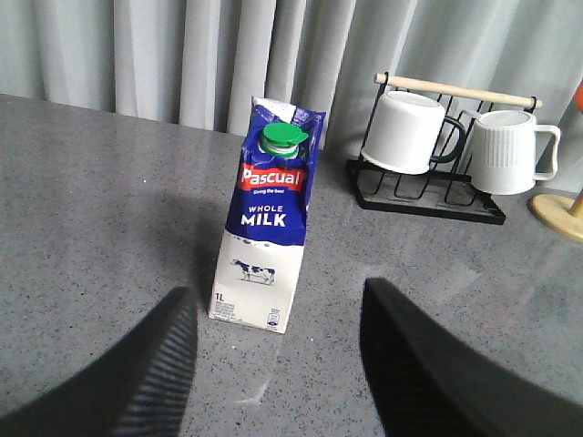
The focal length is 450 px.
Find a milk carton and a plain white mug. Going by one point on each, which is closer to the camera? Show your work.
Milk carton: at (264, 237), depth ~ 36.2 cm
Plain white mug: at (407, 118), depth ~ 57.4 cm
Comparison: 36.2 < 57.4
Closer to the camera: milk carton
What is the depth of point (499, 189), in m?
0.640
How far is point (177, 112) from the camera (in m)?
0.806
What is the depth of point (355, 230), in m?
0.603
